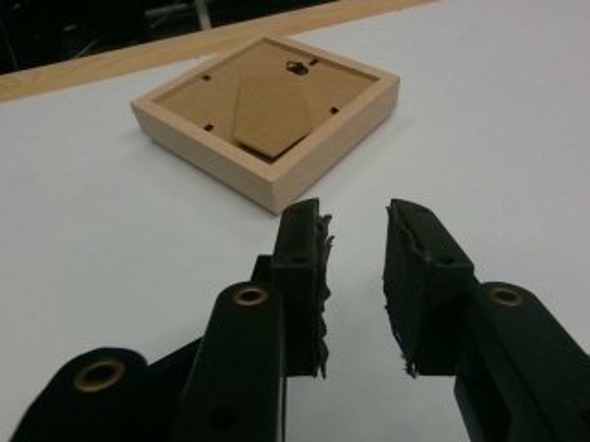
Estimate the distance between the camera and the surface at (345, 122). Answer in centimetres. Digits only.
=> 22.5
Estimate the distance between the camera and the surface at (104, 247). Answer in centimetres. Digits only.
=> 21.7
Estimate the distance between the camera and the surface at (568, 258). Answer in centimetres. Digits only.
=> 18.8
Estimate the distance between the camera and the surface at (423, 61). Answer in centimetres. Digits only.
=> 31.7
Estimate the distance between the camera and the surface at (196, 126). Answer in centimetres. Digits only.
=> 23.3
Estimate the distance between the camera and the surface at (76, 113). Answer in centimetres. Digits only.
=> 30.4
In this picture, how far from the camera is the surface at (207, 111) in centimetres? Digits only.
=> 24.7
